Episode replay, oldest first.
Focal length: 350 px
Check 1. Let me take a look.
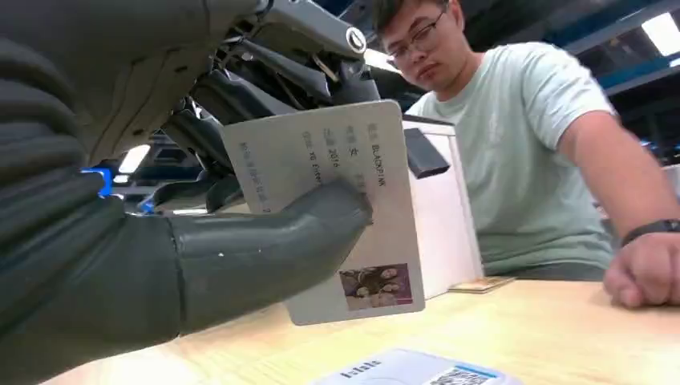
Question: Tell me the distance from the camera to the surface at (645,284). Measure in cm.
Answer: 30.4

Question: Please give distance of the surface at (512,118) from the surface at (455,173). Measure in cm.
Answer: 21.5

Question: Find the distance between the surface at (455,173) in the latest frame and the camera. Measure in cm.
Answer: 54.2

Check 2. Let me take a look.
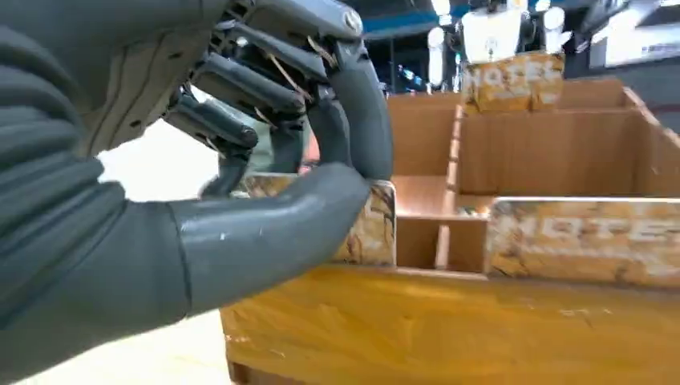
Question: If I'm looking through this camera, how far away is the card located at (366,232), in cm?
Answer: 12.3

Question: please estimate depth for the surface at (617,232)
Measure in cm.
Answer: 9.1

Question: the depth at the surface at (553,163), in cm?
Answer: 20.9

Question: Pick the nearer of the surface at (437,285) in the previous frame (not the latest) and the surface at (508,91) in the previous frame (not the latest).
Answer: surface at (437,285) in the previous frame (not the latest)

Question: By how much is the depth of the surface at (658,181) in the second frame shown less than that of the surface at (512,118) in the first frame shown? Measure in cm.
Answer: 48.9

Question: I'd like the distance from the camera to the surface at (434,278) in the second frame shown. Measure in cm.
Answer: 12.0

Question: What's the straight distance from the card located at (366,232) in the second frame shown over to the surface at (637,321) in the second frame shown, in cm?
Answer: 8.5

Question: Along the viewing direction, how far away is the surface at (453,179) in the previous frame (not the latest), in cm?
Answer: 53.6

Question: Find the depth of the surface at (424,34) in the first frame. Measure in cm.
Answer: 63.5

